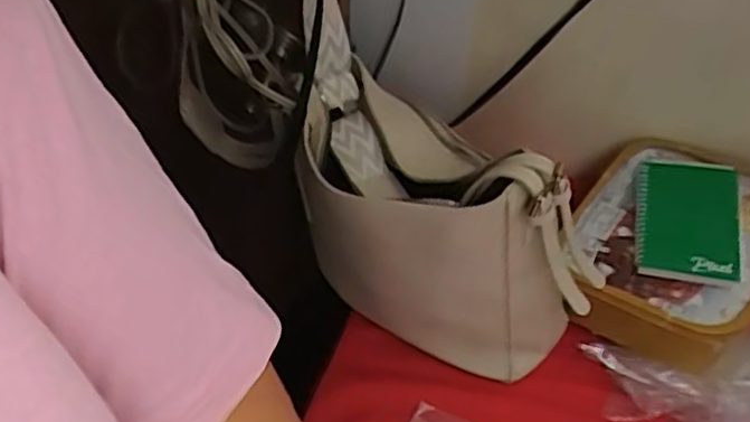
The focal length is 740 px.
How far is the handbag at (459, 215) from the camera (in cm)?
60.8
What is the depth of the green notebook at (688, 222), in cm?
64.4
